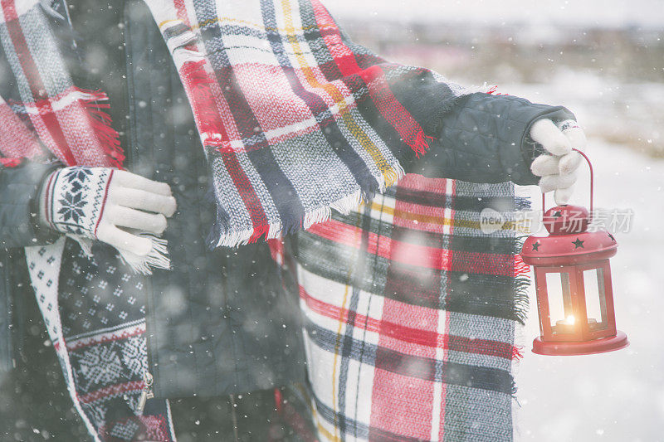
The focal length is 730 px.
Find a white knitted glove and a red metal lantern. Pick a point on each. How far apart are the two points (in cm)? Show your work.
White knitted glove: pixel (109, 211), depth ≈ 91.1 cm
Red metal lantern: pixel (573, 284), depth ≈ 87.6 cm
Offset across the image ≈ 57.6 cm
Depth offset = 91.1 - 87.6 = 3.5 cm
Total distance = sqrt(offset across the image^2 + depth offset^2) = sqrt(57.6^2 + 3.5^2) = 57.7 cm
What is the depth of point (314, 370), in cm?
109.2
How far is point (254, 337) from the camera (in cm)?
100.3
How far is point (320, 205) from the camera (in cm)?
91.4
